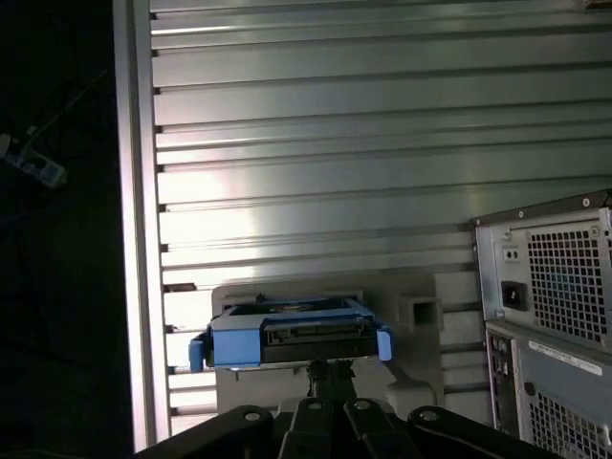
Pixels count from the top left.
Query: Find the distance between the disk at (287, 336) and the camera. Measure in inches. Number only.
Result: 9
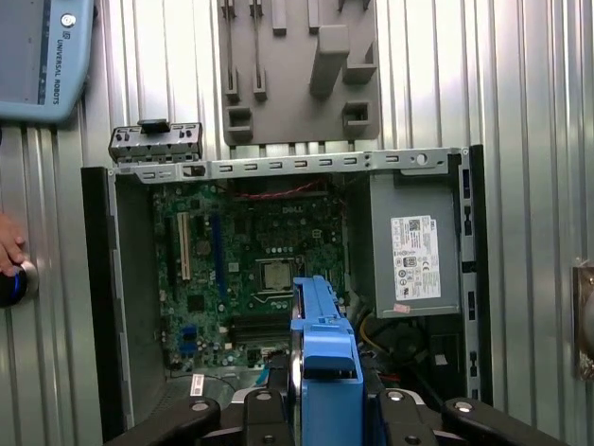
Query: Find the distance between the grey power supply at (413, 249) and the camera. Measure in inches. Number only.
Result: 14
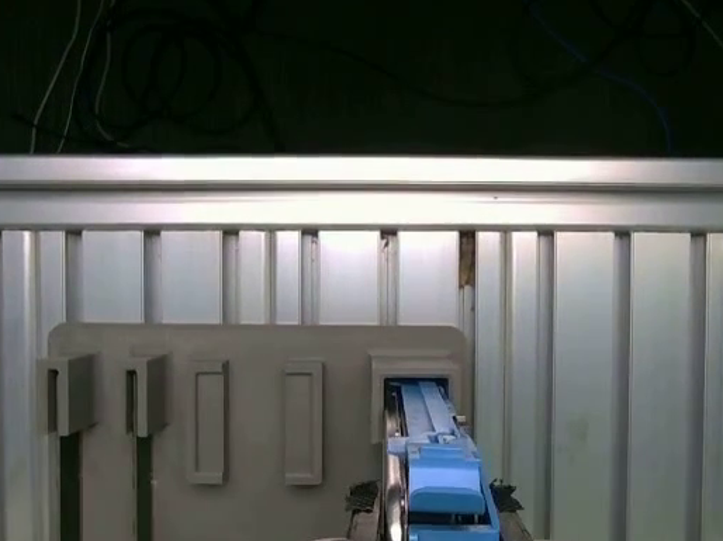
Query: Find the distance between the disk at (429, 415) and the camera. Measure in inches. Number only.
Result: 8
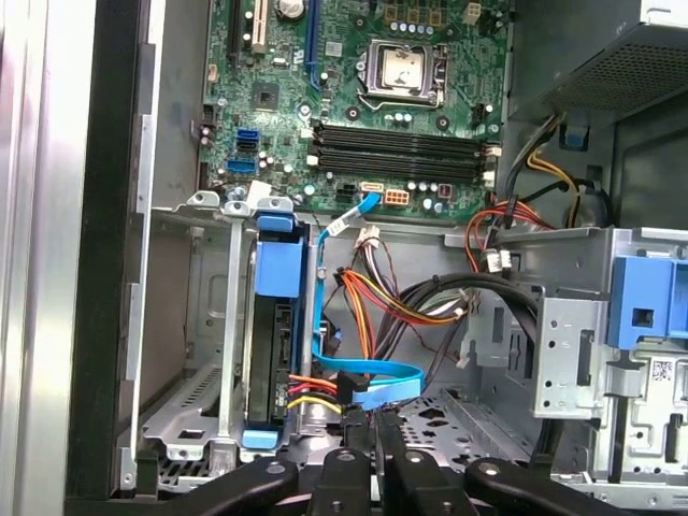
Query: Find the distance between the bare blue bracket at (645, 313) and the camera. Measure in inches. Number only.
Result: 8
